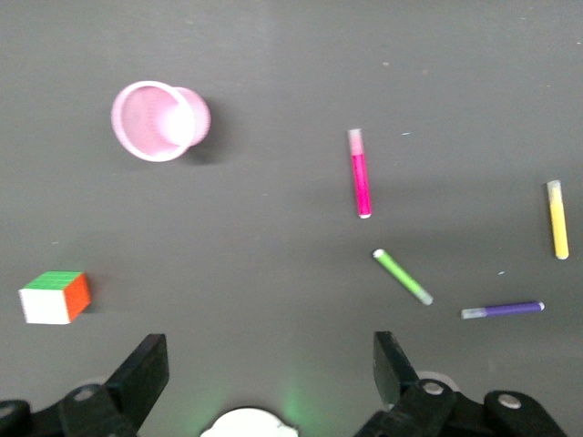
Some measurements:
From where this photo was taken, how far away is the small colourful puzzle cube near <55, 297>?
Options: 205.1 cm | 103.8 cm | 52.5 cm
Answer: 52.5 cm
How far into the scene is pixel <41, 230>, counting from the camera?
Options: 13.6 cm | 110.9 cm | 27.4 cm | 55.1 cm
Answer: 55.1 cm
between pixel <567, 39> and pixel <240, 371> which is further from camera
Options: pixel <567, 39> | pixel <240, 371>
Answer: pixel <240, 371>
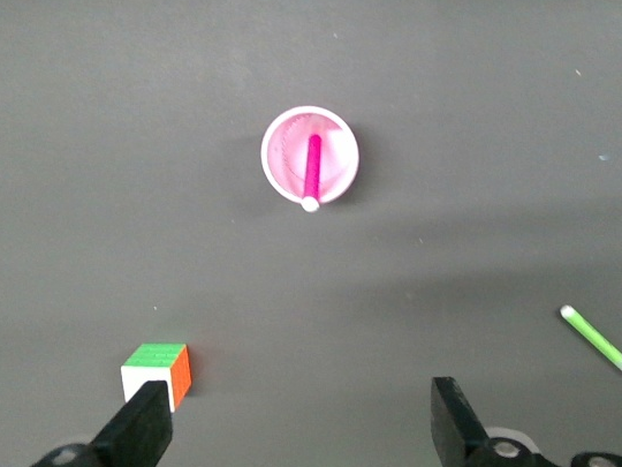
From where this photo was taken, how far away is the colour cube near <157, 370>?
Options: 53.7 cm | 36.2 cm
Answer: 53.7 cm
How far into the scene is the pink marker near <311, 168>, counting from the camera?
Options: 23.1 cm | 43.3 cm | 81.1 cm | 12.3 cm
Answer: 43.3 cm
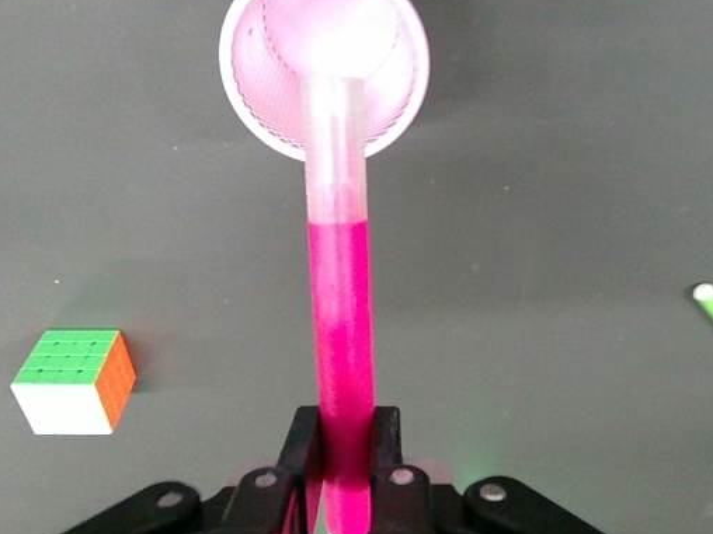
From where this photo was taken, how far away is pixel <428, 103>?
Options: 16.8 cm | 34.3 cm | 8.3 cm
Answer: 34.3 cm
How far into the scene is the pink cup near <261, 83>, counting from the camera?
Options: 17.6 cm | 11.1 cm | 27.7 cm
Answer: 27.7 cm
